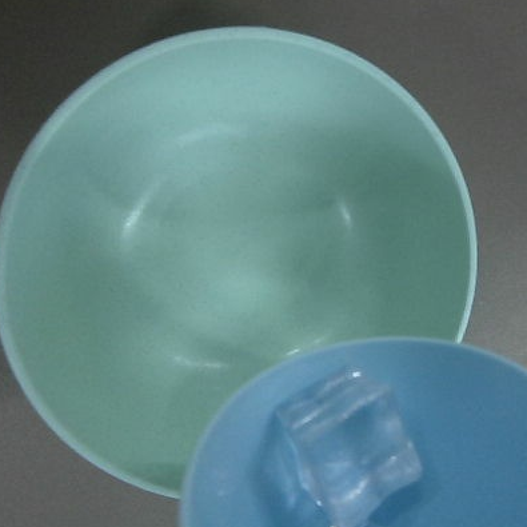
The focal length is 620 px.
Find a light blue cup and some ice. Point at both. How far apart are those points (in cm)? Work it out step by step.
Light blue cup: at (519, 472), depth ≈ 16.0 cm
Ice: at (355, 454), depth ≈ 16.1 cm
Offset in the image plane ≈ 4.3 cm
Depth offset = 16.1 - 16.0 = 0.1 cm
Distance = √(offset in the image plane² + depth offset²) = √(4.3² + 0.1²) = 4.3 cm
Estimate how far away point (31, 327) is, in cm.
17.0
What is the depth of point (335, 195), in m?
0.228
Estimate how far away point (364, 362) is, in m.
0.166
